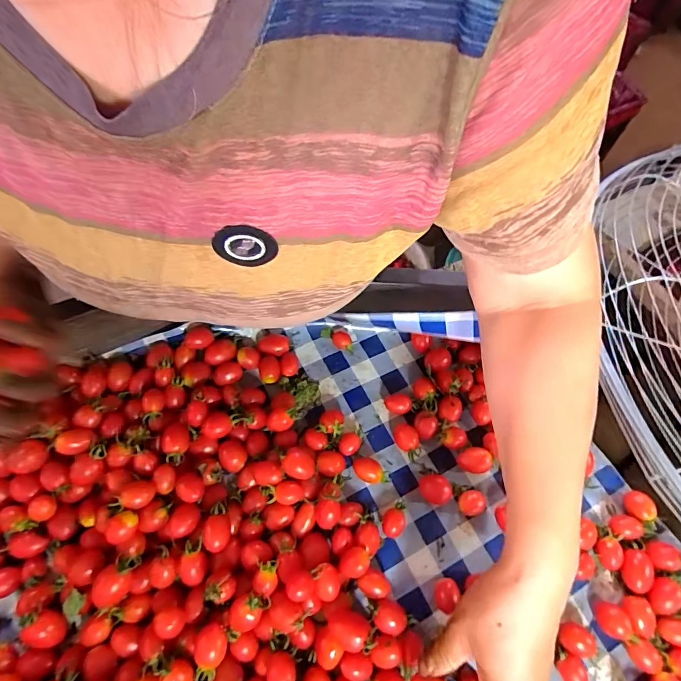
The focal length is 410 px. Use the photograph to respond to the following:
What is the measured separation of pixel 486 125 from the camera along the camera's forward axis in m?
0.19

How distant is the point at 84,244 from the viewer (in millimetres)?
246

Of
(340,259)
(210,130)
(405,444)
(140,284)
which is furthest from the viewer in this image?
(405,444)

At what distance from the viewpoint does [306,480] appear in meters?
0.39

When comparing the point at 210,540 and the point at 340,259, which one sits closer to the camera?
the point at 340,259

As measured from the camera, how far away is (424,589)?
0.38 metres

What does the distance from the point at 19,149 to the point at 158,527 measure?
0.30 metres

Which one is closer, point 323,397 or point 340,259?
point 340,259

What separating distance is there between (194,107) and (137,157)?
0.05 m

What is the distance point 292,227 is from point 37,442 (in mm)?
331

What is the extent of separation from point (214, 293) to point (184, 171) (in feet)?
0.28

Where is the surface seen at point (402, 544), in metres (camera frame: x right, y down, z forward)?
(0.060, 0.195, 0.394)

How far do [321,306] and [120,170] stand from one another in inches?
5.55

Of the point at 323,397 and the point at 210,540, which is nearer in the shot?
the point at 210,540

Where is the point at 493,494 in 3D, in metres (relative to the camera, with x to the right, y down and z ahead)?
(0.157, 0.157, 0.422)

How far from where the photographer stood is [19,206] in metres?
0.24

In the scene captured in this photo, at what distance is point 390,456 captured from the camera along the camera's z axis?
1.414ft

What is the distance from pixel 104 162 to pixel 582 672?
51.1 cm

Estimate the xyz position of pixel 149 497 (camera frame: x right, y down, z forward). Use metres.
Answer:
(-0.170, 0.140, 0.366)

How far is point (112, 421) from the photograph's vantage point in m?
0.40

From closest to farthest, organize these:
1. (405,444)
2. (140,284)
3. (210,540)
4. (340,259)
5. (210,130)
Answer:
(210,130)
(340,259)
(140,284)
(210,540)
(405,444)

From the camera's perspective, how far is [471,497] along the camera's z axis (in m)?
0.41

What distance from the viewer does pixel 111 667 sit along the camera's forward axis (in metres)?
0.34
